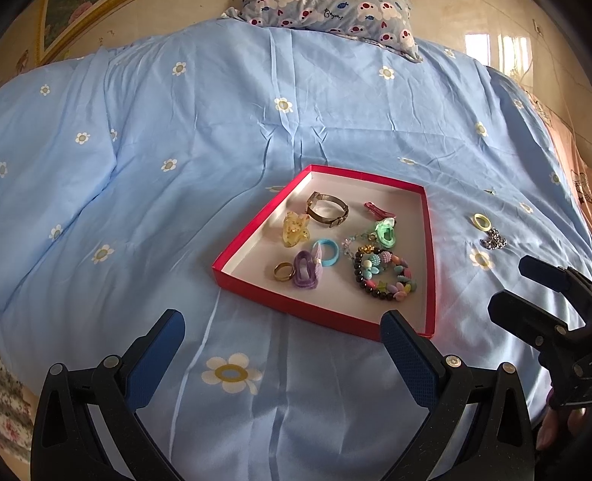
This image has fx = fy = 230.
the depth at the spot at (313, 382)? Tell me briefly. It's about 154 mm away.
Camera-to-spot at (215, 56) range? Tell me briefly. Around 447 mm.
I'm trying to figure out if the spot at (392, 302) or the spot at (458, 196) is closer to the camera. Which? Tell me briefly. The spot at (392, 302), it seems.
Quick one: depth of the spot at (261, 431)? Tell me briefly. I'd say 117 mm.
